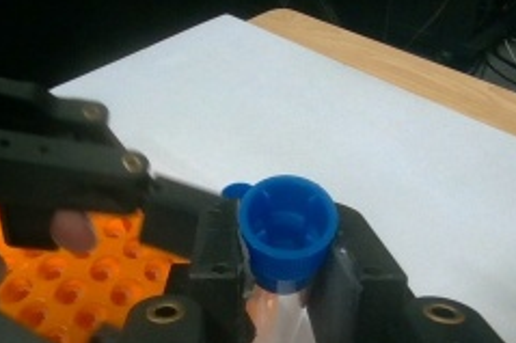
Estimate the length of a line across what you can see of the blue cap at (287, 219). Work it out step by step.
True size ~ 2.2 cm
Opposite edges: (276, 178), (306, 284)
Size in pixels = sqrt((306 - 276)**2 + (284 - 178)**2) = 110 px
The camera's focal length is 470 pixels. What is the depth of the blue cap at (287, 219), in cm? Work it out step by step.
Depth = focal length * true size / size in pixels = 470 * 2.2 / 110 = 9.4 cm
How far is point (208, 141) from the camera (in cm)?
42.1
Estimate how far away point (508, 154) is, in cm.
37.3
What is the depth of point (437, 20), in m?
1.436
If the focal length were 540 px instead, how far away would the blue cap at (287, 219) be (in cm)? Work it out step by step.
Depth = focal length * true size / size in pixels = 540 * 2.2 / 110 = 10.8 cm
